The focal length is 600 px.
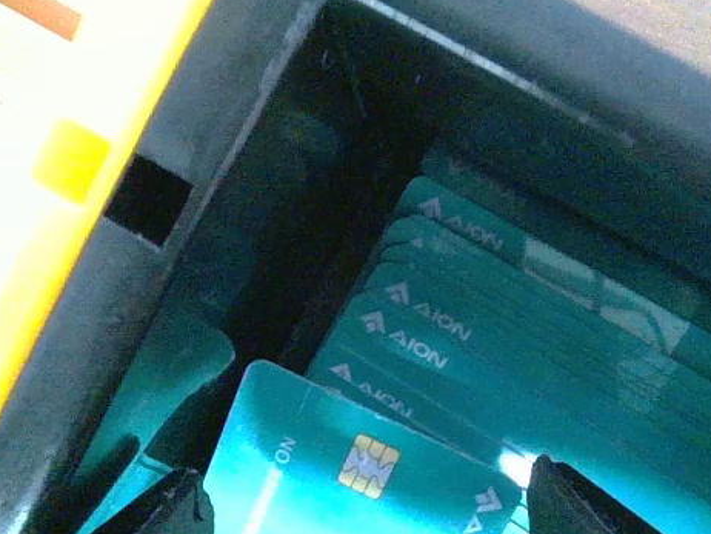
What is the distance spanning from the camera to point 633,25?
0.422ft

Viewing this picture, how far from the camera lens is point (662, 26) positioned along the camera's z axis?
5.03 inches

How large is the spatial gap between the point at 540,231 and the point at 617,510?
0.190 ft

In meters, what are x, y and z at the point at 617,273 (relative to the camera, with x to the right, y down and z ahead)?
(0.051, 0.001, 0.115)

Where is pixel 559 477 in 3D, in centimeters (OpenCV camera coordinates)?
(2.9, 3.0, 8.4)

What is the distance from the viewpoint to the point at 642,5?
128mm

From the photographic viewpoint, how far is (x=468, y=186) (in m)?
0.118

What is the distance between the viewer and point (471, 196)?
11.8 centimetres

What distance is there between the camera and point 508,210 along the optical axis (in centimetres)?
11.7

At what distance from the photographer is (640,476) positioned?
111mm

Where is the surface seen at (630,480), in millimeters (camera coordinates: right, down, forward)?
(52, 40, 111)

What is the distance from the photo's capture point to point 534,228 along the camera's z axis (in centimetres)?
11.7

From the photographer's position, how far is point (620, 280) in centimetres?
11.5
